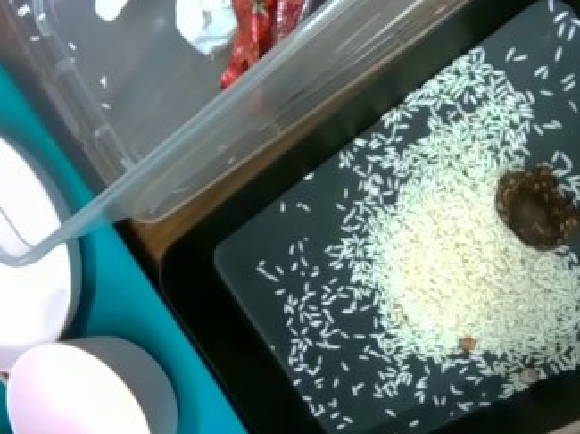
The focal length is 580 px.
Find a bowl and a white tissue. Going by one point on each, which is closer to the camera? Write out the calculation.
Bowl: pixel (90, 384), depth ≈ 41.5 cm
White tissue: pixel (204, 18), depth ≈ 29.1 cm
Compare the depths: 29.1 < 41.5
Closer: white tissue
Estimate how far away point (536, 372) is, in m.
0.314
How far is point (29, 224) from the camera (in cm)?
40.2
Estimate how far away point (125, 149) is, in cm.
36.0
